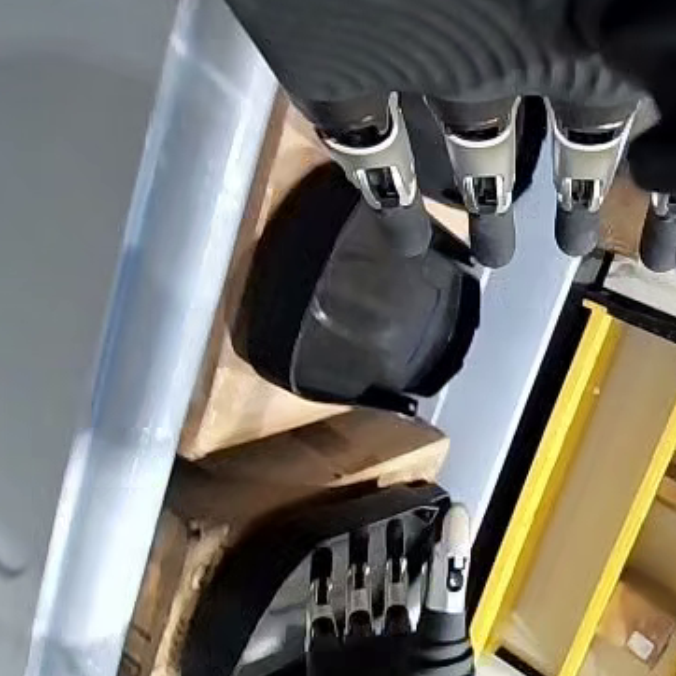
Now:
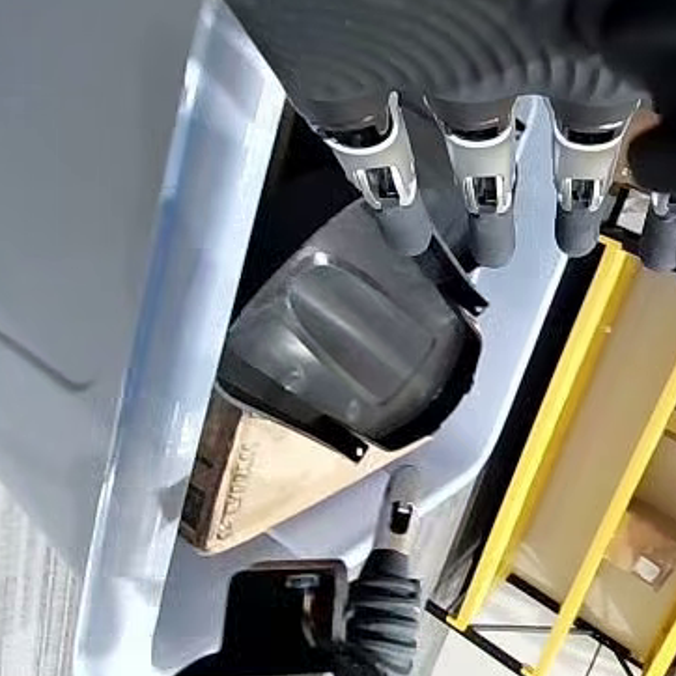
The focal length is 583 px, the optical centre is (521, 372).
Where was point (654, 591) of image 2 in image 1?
[649, 669]
